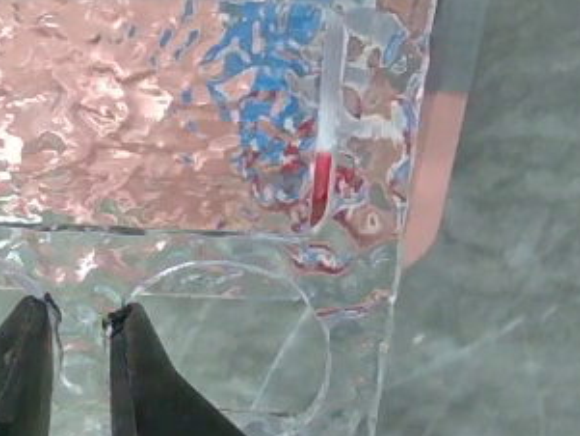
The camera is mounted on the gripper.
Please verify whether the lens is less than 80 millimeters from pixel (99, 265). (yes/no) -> No.
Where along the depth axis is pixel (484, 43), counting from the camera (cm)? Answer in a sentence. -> The camera is separated from pixel (484, 43) by 39.0 centimeters.
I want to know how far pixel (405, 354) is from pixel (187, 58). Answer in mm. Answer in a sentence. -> A string stretched from pixel (405, 354) to pixel (187, 58) would measure 294 millimeters.
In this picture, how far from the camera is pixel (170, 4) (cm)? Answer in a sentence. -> The distance from the camera to pixel (170, 4) is 11.9 centimeters.
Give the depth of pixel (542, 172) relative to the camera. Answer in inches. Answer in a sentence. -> The distance from the camera to pixel (542, 172) is 15.7 inches.
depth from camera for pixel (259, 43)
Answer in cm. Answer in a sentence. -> In camera coordinates, pixel (259, 43) has a depth of 12.3 centimeters.
